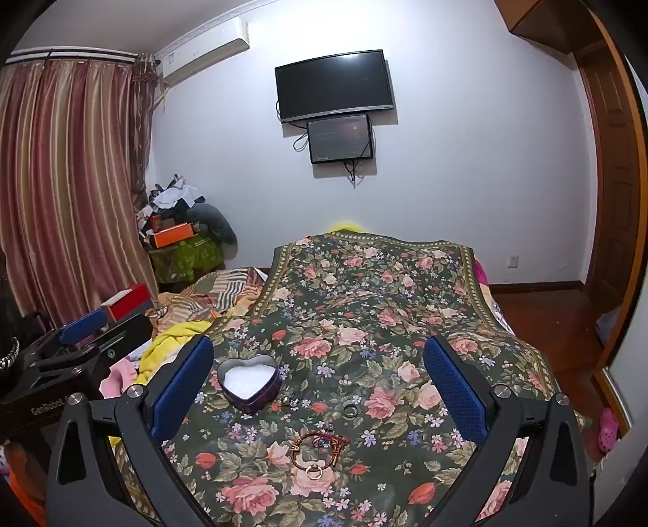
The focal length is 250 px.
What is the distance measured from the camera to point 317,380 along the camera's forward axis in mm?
358

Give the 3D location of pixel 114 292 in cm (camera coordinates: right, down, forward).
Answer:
(-149.4, 17.8, 141.0)

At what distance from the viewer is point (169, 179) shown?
73.32 inches

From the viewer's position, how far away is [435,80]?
111.3 centimetres

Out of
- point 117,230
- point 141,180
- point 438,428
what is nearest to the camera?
point 438,428

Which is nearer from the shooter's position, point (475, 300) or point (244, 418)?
point (244, 418)

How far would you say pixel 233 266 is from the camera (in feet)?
6.595

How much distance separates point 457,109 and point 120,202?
8.022 ft

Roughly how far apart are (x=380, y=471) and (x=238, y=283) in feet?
3.657

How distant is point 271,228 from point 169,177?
1116 mm

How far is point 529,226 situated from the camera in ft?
4.147

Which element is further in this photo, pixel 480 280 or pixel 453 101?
pixel 453 101

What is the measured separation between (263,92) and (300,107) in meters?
0.348

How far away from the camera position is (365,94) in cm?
123.2

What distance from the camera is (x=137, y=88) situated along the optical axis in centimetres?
135.1

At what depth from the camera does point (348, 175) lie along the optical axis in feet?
4.979

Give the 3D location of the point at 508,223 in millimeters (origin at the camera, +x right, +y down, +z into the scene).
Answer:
(1308, -305, 1313)
